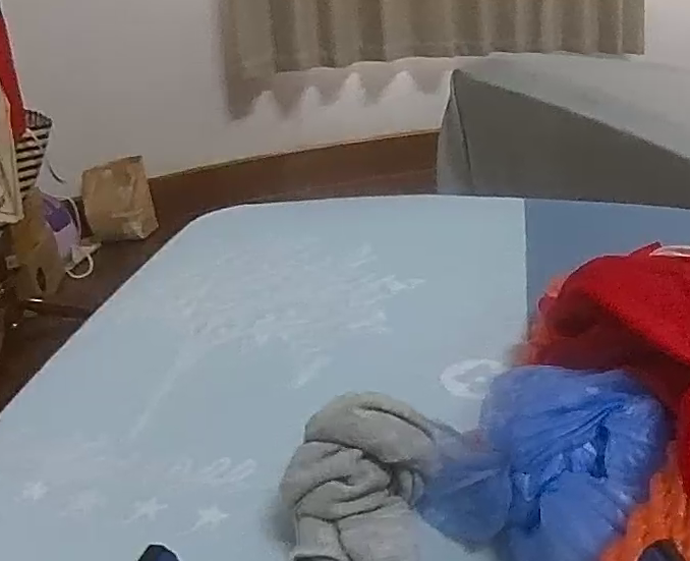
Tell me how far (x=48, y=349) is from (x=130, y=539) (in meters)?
1.377

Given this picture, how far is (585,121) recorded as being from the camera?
110.5cm

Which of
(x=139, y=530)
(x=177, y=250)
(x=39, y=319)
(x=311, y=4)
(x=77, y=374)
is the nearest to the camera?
(x=139, y=530)

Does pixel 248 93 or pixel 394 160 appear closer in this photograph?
pixel 248 93

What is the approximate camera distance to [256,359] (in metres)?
0.315

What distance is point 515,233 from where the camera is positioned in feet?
1.376

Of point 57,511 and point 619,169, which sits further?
point 619,169

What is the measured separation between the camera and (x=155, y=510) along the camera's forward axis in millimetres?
225

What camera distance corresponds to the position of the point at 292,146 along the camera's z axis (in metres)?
2.139

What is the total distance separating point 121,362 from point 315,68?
6.133 ft

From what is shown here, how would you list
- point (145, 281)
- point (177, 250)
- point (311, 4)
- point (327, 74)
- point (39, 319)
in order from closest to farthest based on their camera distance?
point (145, 281)
point (177, 250)
point (39, 319)
point (311, 4)
point (327, 74)

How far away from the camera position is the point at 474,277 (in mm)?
368

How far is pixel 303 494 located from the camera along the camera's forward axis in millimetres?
190

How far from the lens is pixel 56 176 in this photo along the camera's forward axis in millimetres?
1966

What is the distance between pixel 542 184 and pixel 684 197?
46.6 centimetres

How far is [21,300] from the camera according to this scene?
137.7 centimetres

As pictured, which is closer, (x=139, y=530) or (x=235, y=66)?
(x=139, y=530)

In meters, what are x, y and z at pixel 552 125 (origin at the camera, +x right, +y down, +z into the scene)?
(0.420, -0.332, 1.223)

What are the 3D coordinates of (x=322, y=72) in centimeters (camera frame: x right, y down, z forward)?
(-8.7, -70.7, 204.2)

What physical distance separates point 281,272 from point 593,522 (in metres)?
0.284

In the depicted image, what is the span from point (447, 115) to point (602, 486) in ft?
5.431

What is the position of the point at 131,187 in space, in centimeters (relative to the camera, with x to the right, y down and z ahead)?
(-68.5, -31.1, 191.8)

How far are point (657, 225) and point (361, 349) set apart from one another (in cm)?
25.4
